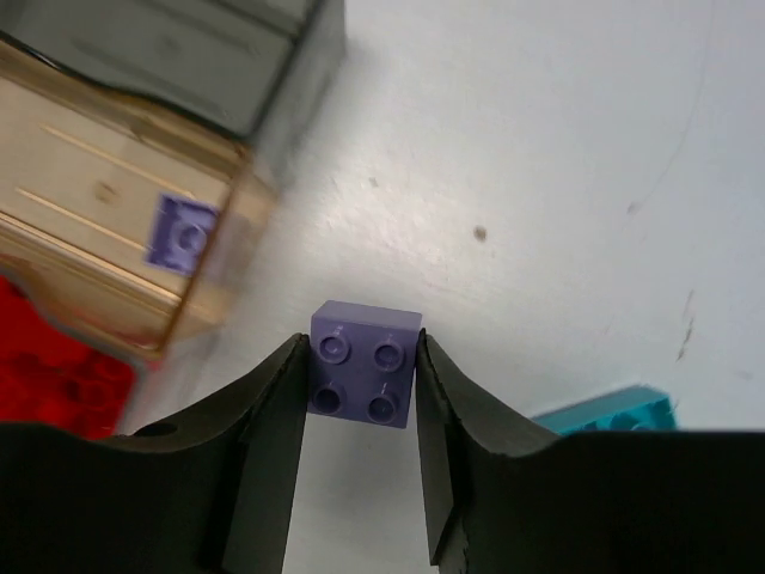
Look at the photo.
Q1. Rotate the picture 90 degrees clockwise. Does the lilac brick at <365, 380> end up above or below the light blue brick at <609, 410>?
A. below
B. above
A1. B

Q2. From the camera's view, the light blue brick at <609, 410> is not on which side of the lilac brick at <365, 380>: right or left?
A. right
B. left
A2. B

